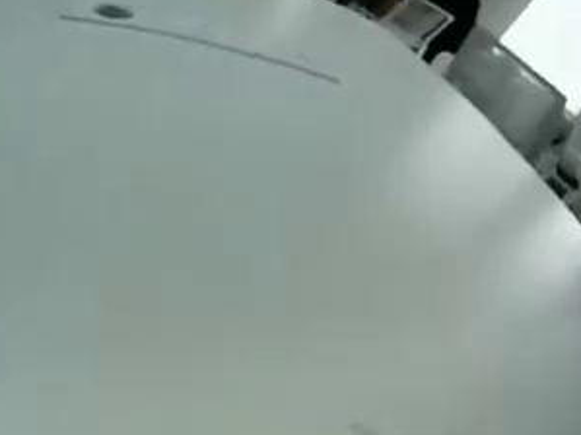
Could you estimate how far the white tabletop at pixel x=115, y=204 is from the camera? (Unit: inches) Around 6.7 in.
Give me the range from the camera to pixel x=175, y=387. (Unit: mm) Looks like 123 mm.
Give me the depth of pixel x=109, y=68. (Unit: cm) Maybe 24.8 cm.
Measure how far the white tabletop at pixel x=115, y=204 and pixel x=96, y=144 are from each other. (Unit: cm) They're about 4.4 cm apart.
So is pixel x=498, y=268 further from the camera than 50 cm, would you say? No
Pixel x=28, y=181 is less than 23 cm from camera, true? Yes
